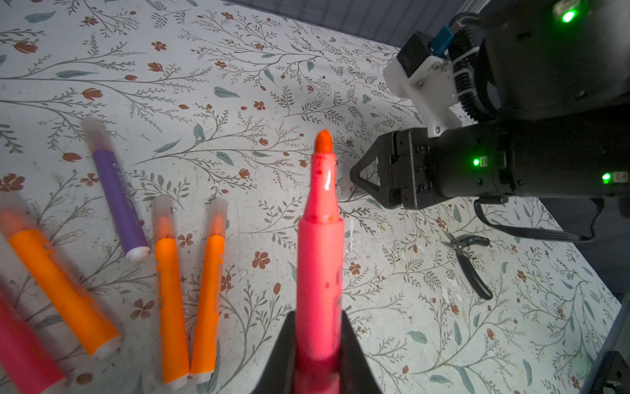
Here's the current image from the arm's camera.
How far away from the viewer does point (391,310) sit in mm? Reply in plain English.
From the lens, point (391,310) is about 241 mm away.

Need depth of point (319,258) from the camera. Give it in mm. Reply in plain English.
The depth at point (319,258) is 65 mm.

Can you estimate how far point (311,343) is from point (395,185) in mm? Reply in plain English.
distance from point (395,185) to point (311,343) is roughly 163 mm

